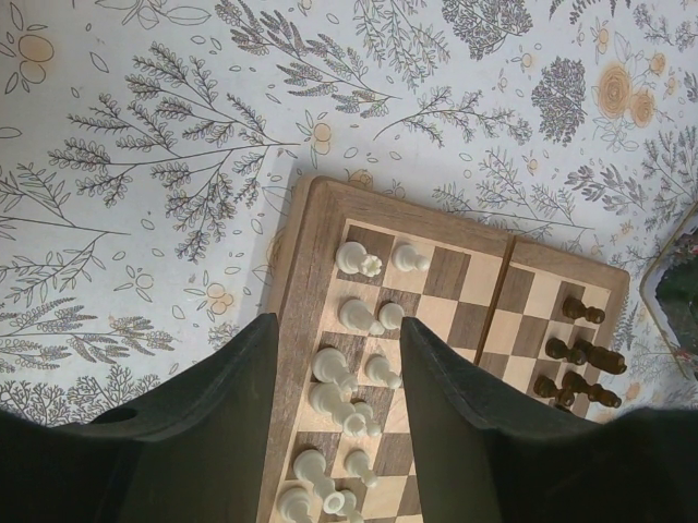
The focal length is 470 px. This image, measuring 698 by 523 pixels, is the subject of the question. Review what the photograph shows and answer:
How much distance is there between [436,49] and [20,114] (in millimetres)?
227

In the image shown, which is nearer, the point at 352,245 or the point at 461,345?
the point at 352,245

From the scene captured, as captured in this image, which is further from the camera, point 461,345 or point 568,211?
point 568,211

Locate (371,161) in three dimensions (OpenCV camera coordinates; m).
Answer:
(0.013, -0.060, 0.284)

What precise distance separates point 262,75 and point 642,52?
320mm

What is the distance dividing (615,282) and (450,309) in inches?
6.60

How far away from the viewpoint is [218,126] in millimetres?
241

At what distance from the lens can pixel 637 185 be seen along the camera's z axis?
405 mm

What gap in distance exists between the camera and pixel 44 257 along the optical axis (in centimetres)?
21.7

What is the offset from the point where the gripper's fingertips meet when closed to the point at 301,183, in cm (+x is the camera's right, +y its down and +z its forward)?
(-2.3, -6.3, 10.8)

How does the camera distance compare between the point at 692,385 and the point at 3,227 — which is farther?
the point at 692,385

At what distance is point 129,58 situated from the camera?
21.8 centimetres

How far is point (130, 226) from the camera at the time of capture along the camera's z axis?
23.1 centimetres

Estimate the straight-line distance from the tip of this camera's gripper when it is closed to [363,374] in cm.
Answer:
14.0

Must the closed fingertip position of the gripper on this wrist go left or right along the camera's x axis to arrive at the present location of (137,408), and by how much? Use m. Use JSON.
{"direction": "left", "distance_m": 0.032}

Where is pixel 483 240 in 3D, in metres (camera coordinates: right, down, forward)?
(0.086, -0.013, 0.301)

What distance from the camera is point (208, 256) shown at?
251mm

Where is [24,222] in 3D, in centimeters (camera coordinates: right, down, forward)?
(-14.7, -1.8, 21.1)

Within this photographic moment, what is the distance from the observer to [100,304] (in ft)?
0.759

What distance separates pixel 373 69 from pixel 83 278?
193mm

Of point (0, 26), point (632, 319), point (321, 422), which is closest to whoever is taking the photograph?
point (0, 26)

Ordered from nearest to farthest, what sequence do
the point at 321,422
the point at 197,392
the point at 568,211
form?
the point at 197,392 → the point at 321,422 → the point at 568,211

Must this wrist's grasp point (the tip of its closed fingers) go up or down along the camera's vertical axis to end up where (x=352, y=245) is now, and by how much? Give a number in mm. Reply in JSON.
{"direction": "up", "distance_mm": 29}

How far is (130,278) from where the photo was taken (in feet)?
0.772

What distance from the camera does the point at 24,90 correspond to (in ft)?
0.663

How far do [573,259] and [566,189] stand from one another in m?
0.060

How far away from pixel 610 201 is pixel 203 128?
1.088 ft
